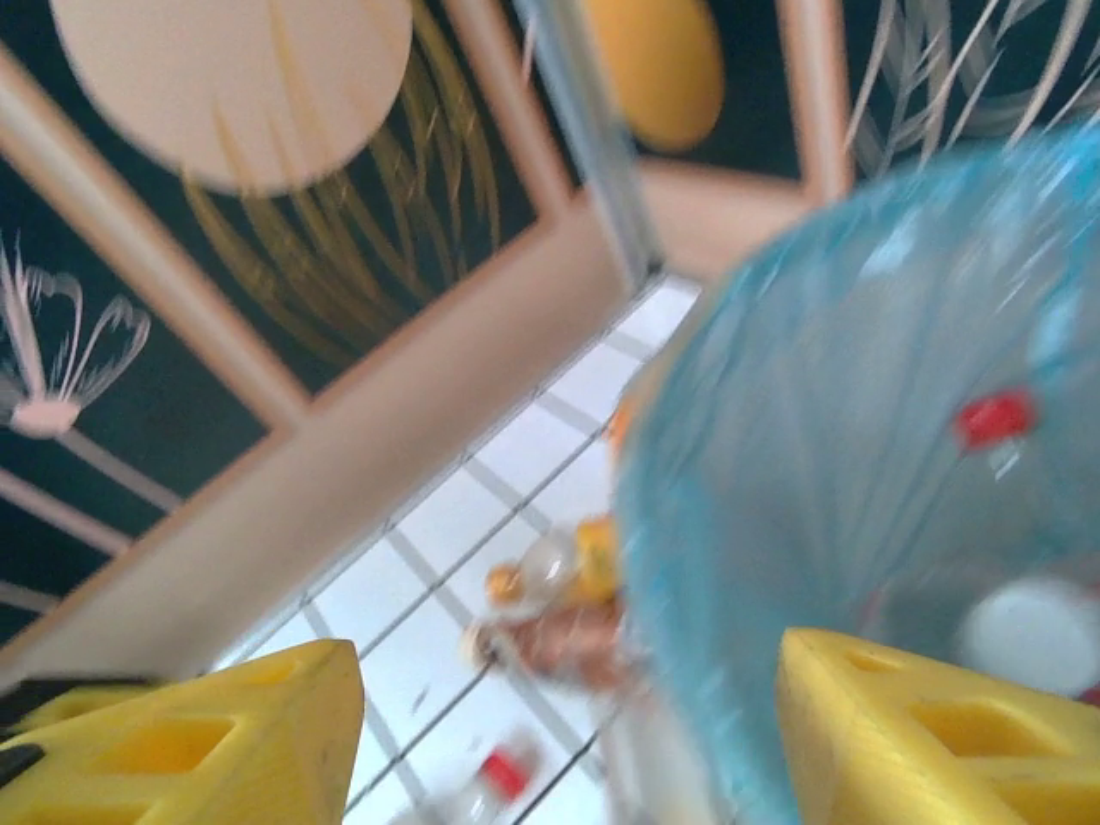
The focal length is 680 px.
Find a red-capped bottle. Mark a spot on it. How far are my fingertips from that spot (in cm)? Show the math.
Where the fingertips would meet: at (564, 670), depth ≈ 9.3 cm
Red-capped bottle: at (996, 418), depth ≈ 30.3 cm
Forward = object depth − fingertip depth = 30.3 − 9.3 = 21.0 cm
Right of the fingertips ≈ 19.9 cm
Down from the fingertips ≈ -3.5 cm
Straight-line distance = √(forward² + right² + down²) = √(21.0² + 19.9² + (-3.5)²) = 29.1 cm
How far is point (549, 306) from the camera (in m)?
0.78
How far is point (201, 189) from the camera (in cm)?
53.2
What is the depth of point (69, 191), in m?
0.48
